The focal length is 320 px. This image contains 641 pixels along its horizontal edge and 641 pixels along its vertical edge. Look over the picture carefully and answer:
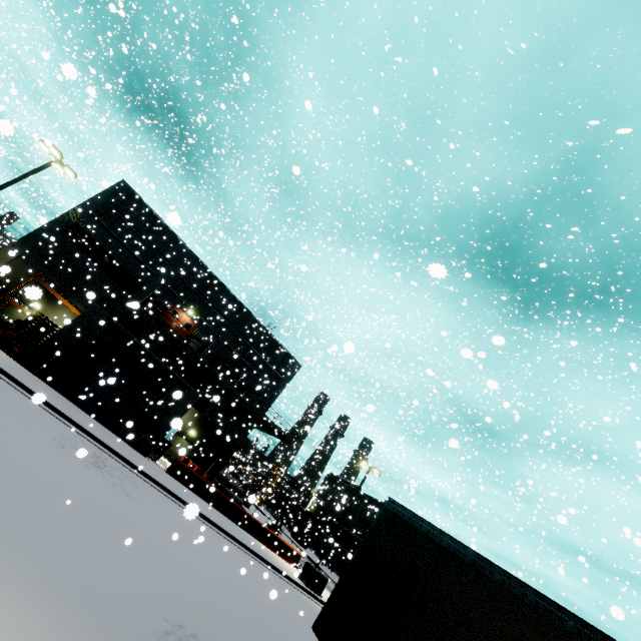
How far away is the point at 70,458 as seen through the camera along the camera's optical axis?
11414 mm

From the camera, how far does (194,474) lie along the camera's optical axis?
2189cm

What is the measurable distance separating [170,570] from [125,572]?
7.49ft

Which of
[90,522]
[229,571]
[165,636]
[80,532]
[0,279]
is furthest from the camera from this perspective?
[0,279]

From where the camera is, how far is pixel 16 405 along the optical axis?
12.3 m

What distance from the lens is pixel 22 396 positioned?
13.9 m

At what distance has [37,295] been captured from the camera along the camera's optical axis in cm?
242

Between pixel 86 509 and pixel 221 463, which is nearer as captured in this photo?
pixel 86 509

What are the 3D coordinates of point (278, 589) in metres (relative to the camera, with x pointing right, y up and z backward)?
(-2.15, -13.91, -16.58)

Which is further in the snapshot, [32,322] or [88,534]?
[32,322]

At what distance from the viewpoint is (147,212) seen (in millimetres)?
29812

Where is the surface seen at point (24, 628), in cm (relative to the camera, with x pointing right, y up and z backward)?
(-398, -414, -431)

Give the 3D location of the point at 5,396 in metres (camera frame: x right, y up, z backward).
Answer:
(-12.06, -2.90, -12.27)

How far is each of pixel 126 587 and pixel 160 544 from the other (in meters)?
3.96

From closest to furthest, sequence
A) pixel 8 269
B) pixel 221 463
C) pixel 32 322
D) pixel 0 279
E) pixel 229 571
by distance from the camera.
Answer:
pixel 8 269 < pixel 229 571 < pixel 32 322 < pixel 0 279 < pixel 221 463

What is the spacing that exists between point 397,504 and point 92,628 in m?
5.80

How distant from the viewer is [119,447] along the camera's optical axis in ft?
57.5

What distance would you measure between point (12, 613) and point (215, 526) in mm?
15854

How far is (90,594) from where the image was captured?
19.2ft

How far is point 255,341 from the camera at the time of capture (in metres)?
34.0

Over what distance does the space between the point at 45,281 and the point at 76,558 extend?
24.6m

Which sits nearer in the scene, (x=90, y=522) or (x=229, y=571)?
(x=90, y=522)

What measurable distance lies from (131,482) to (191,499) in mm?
6112
